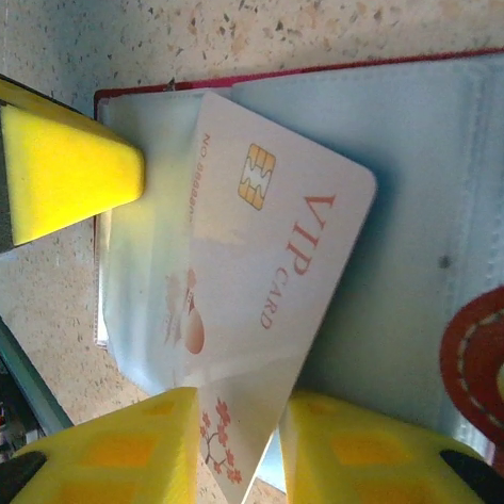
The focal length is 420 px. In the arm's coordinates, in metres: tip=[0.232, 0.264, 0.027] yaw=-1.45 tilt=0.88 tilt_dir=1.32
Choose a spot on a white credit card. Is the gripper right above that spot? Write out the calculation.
White credit card: pixel (279, 205)
Spot straight below the gripper: (246, 403)
Error right in the image ~ 0.005 m
Error up in the image ~ 0.045 m
Image right, in the arm's axes = (cos(yaw), sin(yaw)) = (cos(-1.45), sin(-1.45)) = (0.121, -0.993)
Image up, in the arm's axes = (-sin(yaw), cos(yaw)) = (0.993, 0.121)
Move = error right * image right + error up * image up = 0.005 * (0.121, -0.993) + 0.045 * (0.993, 0.121) = (0.045, 0.000) m
Goal = tip + move = (0.232, 0.264) + (0.045, 0.000) = (0.277, 0.264) m
Distance to move = sqrt(0.045**2 + 0.000**2) = 0.045 m
Lined up (within 0.02 m)? 0.045 >= 0.02, so no
